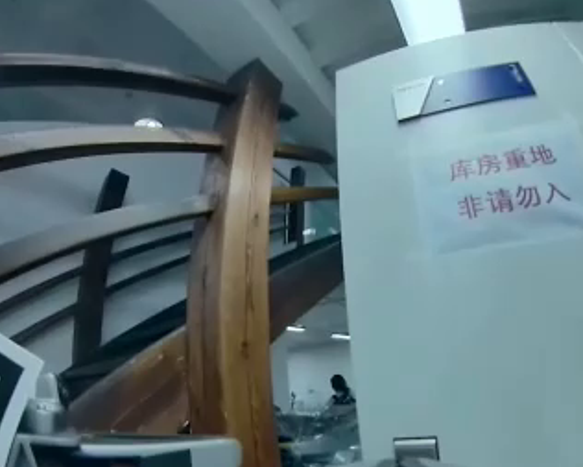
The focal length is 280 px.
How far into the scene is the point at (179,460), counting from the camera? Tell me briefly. The point at (179,460) sits 121 mm from the camera.
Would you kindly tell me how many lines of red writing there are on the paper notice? There are two lines of red writing on the notice.
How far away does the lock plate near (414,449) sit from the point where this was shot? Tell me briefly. The distance between the lens and the lock plate near (414,449) is 291 mm.
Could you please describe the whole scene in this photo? The photo shows an indoor space with a wooden staircase and curved railings on the left, and a pale door or panel on the right. A paper notice with red Chinese characters and a blue and white sign are fixed to the pale surface. In the background, a person with dark hair can be seen in a brightly lit room.
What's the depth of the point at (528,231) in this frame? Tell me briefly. The point at (528,231) has a depth from the camera of 319 mm.
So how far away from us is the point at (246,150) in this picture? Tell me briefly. The estimated depth of the point at (246,150) from the camera is 861 mm.
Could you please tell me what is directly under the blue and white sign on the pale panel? A paper notice with red Chinese writing is under the blue and white sign.
